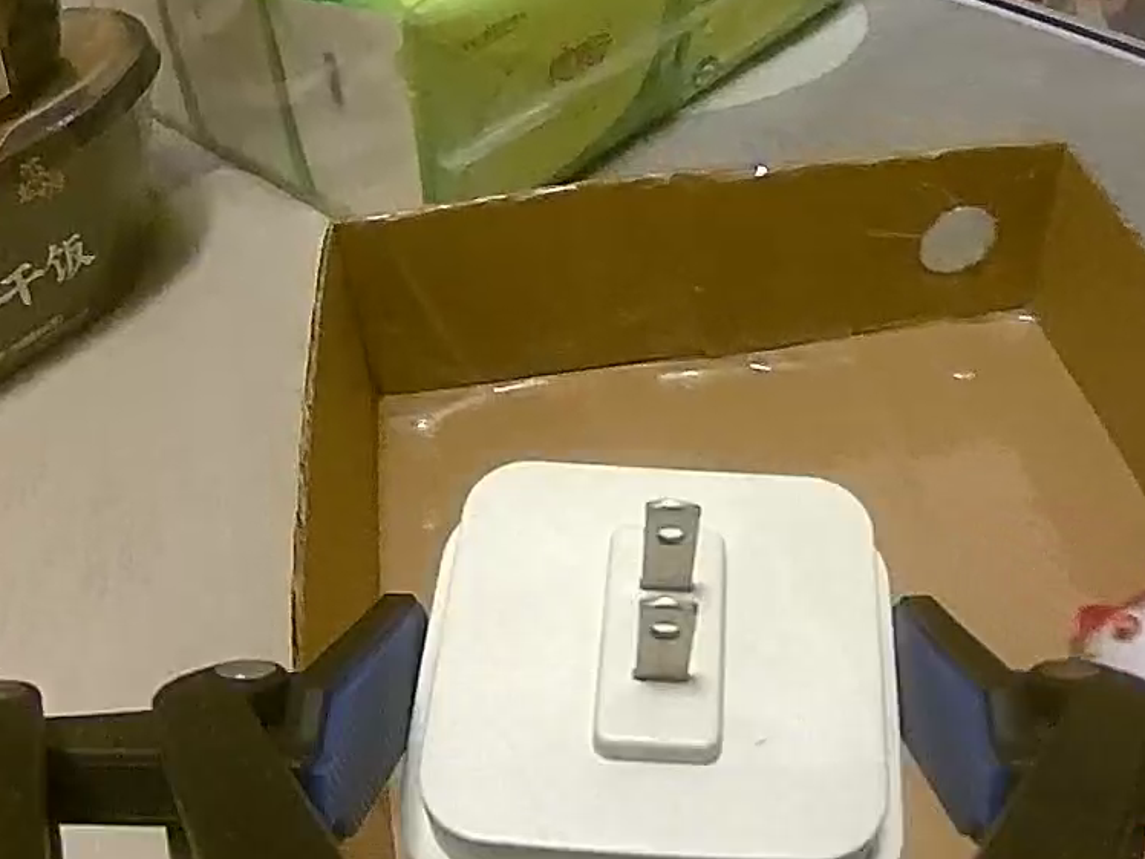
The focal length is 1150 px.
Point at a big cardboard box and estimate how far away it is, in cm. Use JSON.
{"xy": [1044, 437], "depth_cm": 31.2}
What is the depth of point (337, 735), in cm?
10.3
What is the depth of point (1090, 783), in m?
0.077
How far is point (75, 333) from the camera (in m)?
0.365
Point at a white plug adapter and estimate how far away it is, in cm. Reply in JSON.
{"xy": [654, 720], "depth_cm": 11.8}
